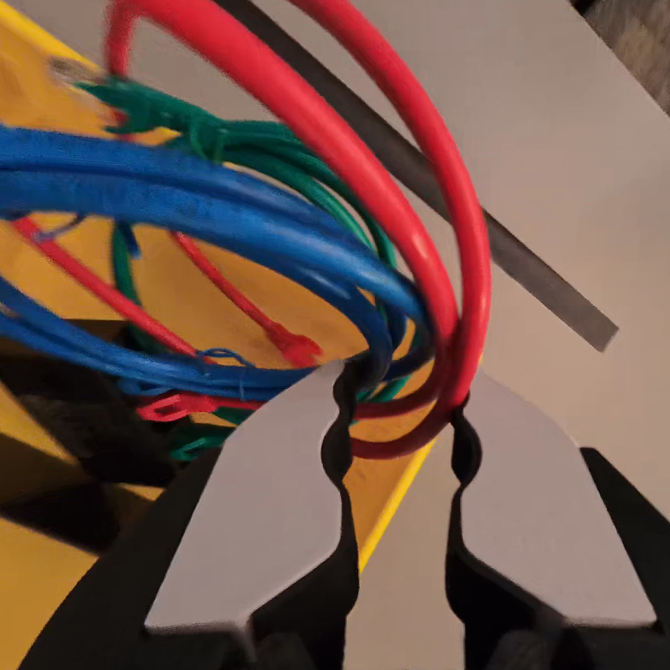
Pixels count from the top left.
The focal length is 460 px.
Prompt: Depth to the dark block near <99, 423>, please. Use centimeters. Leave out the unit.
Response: 20.7

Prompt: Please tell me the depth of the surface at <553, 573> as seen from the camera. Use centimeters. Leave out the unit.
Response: 6.0

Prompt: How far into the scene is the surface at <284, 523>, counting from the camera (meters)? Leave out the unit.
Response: 0.077

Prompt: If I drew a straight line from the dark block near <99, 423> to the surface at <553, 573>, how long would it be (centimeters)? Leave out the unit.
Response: 19.5

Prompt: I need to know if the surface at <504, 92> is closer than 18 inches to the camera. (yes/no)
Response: Yes

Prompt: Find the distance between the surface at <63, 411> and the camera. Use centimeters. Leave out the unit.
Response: 20.6

